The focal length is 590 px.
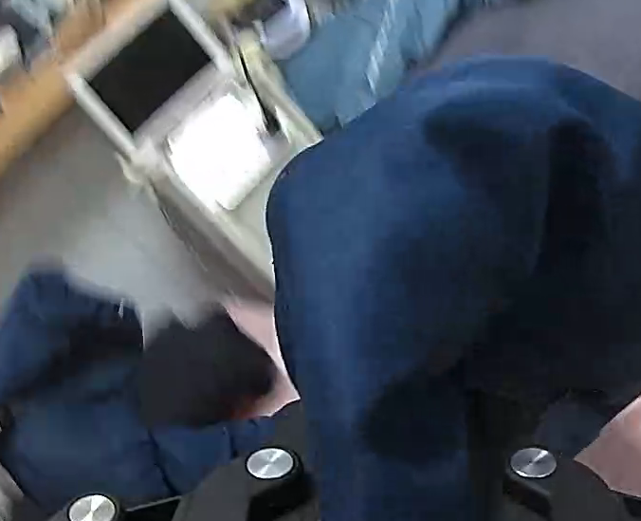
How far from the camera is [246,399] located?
38.21 inches

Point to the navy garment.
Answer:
(473,231)

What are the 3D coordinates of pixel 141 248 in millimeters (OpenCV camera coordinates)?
(-586, -33, 1847)

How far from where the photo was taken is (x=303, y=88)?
1.755 meters

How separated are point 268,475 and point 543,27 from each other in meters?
1.238

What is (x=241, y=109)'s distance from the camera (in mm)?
1354

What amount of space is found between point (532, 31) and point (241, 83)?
69.7 cm

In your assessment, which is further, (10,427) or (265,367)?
(265,367)

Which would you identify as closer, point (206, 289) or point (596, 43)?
point (596, 43)

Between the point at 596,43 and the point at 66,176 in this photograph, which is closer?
the point at 596,43

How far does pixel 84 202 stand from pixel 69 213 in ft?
0.197

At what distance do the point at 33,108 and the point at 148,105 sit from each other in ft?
1.153

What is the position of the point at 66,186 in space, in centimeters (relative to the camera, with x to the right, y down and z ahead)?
(-80.8, -21.7, 171.2)

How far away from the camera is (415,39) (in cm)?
149.4

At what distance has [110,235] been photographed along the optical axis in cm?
179.7

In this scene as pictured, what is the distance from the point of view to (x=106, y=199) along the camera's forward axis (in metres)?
1.776

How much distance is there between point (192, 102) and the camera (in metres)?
1.392

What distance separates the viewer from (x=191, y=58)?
138.8 centimetres
